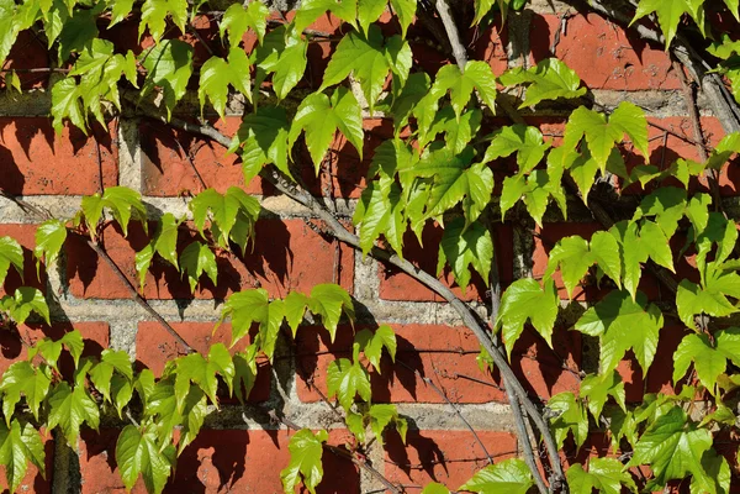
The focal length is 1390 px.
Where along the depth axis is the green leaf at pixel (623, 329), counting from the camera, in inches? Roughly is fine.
45 in.
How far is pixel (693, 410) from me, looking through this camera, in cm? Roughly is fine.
117 cm.
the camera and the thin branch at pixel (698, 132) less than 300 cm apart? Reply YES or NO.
YES.
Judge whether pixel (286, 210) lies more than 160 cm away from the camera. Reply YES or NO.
NO.
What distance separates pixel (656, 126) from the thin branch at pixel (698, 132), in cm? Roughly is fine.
4 cm.
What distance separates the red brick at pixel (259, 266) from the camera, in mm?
1184 mm.
